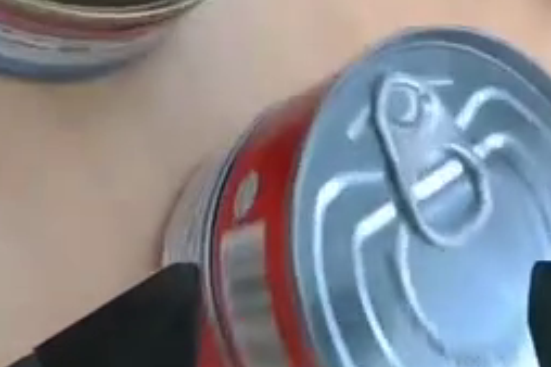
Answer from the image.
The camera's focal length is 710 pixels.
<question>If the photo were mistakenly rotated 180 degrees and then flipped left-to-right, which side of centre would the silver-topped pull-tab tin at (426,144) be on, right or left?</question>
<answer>Right.</answer>
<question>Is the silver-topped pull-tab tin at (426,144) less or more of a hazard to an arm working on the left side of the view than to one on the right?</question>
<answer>Less.</answer>
